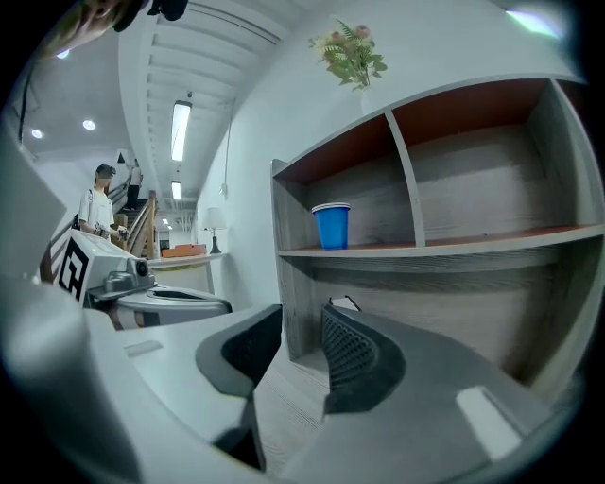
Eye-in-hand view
### What is the direct line distance between point 203,276 and point 233,152 (cm)?
102.3

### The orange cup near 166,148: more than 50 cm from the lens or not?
not in view

### Kindly provide the distance between point 335,302 and point 225,205. Give it in cm.
126.7

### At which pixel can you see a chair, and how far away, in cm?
no chair in view

### Point to the cup, then give the depth in cm.
331,224, 25.2 cm

